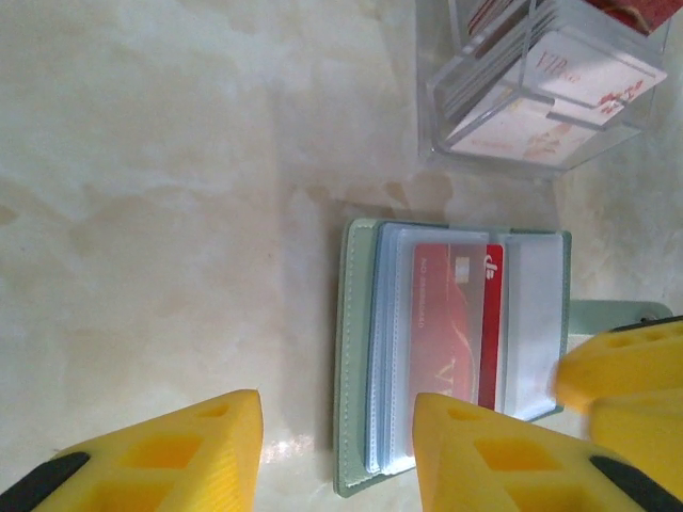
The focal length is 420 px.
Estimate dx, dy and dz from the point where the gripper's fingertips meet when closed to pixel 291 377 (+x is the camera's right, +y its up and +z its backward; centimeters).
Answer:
(-1.6, -0.8, -5.6)

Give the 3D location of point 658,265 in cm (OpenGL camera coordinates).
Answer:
(25.1, -0.4, -32.1)

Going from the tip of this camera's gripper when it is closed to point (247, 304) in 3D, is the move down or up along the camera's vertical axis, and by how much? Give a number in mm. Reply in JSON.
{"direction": "up", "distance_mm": 19}

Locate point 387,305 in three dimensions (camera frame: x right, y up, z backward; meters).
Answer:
(0.020, -0.017, -0.158)

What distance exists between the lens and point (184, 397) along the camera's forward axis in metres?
0.129

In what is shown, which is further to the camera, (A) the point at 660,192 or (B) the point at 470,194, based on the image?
(A) the point at 660,192

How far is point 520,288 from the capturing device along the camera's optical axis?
20.2 cm

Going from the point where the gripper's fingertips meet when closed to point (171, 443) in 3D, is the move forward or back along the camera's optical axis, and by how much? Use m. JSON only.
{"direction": "back", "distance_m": 0.022}

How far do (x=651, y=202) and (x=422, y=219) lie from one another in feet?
0.782

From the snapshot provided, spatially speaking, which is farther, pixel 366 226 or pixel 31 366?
pixel 366 226

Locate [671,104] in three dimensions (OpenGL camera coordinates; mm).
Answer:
(264, 122, -324)

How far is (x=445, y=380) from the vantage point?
6.88 inches

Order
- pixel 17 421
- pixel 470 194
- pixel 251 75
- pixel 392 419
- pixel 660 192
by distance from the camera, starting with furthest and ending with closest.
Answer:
pixel 660 192 → pixel 470 194 → pixel 392 419 → pixel 251 75 → pixel 17 421

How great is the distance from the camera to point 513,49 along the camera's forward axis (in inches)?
5.71

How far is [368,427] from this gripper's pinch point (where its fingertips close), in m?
0.071

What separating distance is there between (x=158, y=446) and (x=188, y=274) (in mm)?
65

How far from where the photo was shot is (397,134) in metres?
0.173

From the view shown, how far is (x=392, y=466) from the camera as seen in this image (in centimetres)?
16.4

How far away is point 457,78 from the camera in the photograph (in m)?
0.165

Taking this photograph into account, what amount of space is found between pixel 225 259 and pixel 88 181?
0.145ft

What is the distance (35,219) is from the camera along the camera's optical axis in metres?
0.107

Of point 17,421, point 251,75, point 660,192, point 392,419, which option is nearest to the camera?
point 17,421

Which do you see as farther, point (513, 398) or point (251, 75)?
point (513, 398)

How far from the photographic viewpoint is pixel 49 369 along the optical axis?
110 mm

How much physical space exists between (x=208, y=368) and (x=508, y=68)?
14.5 cm

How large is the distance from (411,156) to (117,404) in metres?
0.140

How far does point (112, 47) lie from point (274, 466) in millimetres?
142
